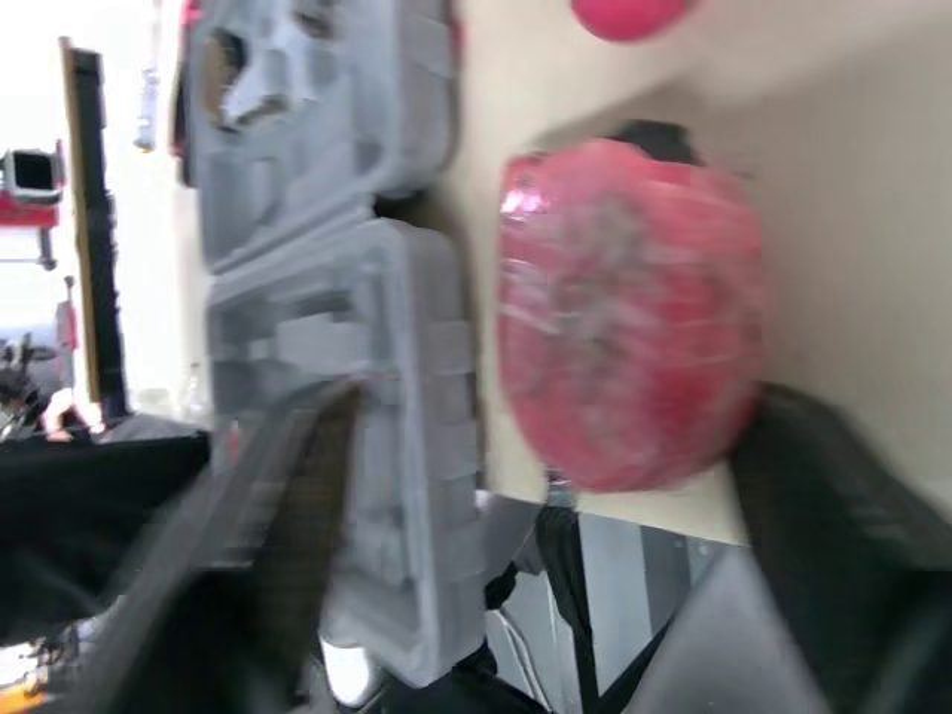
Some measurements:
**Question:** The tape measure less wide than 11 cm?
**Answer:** Yes.

